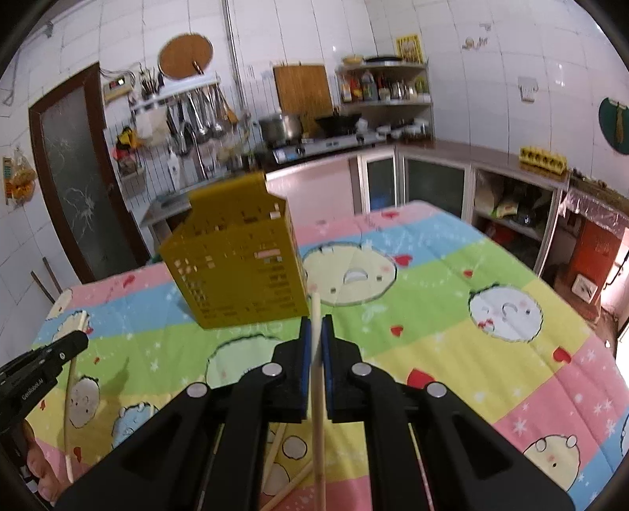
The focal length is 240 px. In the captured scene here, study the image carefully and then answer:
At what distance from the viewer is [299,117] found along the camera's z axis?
1.22 metres

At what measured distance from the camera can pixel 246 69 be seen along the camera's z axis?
1.25 m

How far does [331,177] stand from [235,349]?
122.8 centimetres

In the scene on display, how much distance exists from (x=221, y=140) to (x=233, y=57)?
621 millimetres

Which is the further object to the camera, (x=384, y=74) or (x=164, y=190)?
(x=384, y=74)

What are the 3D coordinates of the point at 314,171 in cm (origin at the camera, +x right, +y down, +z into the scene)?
(0.2, -45.5, 126.8)

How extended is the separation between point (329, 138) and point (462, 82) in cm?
113.5

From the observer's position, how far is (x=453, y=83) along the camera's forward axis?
123.7 cm

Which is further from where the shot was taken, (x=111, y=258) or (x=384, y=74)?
(x=384, y=74)

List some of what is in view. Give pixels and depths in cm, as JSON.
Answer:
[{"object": "holder", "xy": [238, 260], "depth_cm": 25.0}]

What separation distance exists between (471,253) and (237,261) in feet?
1.04

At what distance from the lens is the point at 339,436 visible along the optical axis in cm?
15.9

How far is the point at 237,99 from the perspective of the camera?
1.31 m

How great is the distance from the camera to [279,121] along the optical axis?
1181mm

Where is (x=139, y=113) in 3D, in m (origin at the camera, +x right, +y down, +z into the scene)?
(-1.016, -0.830, 0.961)

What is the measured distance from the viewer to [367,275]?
1.068 ft

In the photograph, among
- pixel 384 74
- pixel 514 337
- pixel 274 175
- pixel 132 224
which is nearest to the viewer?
pixel 514 337

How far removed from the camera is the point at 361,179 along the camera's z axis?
138.7 cm
